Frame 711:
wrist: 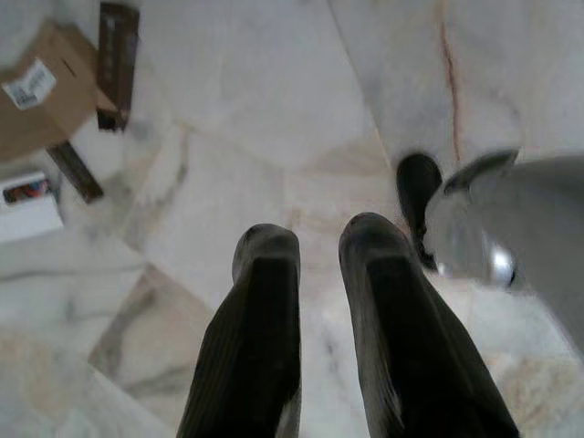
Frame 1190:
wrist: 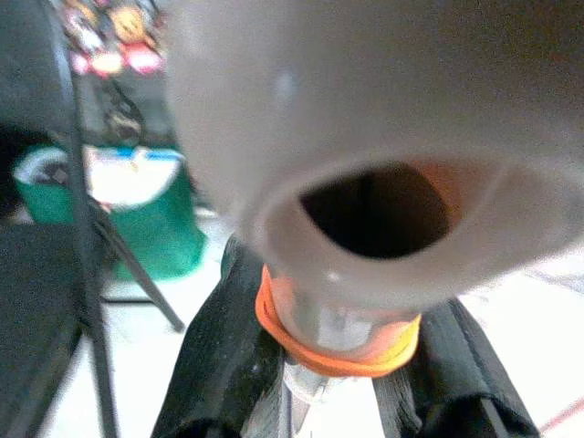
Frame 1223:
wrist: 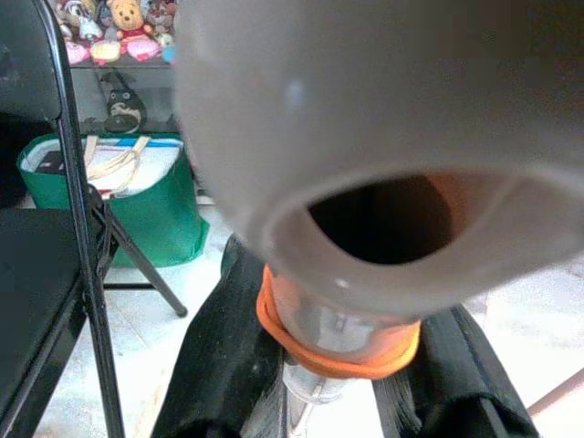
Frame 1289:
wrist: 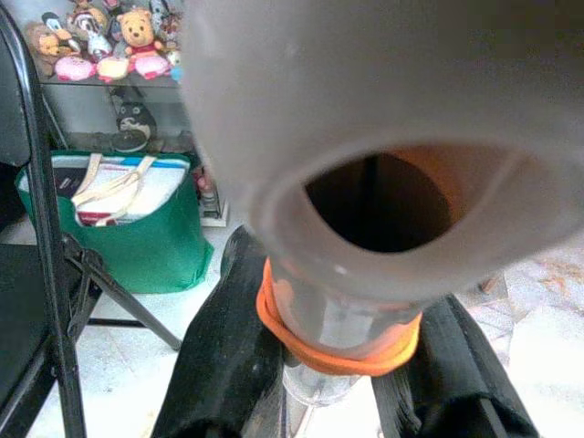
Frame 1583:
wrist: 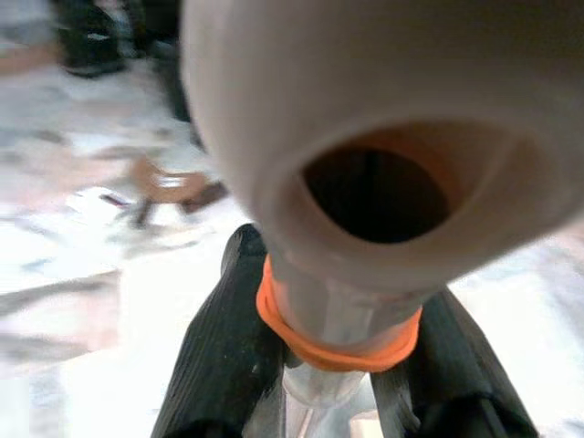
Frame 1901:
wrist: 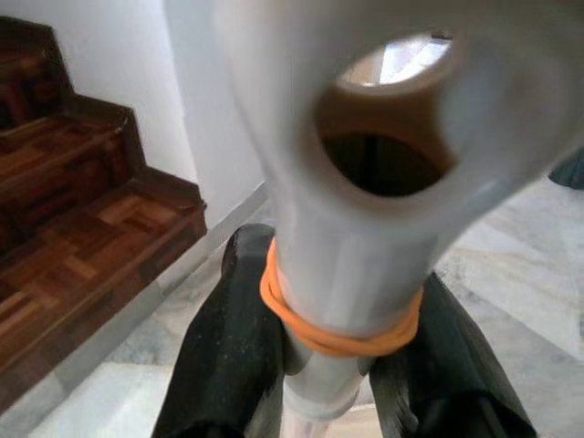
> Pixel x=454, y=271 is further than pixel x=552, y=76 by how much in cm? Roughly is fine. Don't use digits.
One hundred four centimetres.
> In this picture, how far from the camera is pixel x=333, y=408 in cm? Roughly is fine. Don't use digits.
Nine centimetres.
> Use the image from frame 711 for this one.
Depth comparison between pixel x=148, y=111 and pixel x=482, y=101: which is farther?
Pixel x=148, y=111.
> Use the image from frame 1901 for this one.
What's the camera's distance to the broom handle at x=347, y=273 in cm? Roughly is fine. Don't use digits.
Six centimetres.
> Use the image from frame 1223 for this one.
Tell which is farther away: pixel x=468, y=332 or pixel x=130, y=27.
Pixel x=130, y=27.
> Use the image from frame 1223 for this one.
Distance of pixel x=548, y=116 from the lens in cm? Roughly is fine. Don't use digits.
Five centimetres.
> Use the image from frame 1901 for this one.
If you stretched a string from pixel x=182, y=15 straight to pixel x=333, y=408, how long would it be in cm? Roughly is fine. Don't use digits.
Ninety centimetres.
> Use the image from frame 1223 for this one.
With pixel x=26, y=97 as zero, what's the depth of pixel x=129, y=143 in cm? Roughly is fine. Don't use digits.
Fifty-six centimetres.
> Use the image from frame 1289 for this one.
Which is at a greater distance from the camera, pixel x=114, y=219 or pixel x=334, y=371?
Pixel x=114, y=219.
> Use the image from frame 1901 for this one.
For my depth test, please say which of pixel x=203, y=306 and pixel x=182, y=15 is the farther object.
Pixel x=182, y=15.
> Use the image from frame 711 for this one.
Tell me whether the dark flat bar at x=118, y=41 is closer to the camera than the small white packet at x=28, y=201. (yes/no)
Yes.
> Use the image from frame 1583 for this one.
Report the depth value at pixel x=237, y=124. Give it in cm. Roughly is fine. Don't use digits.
Four centimetres.
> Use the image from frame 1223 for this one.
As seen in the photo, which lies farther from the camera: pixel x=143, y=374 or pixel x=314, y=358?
Pixel x=143, y=374.
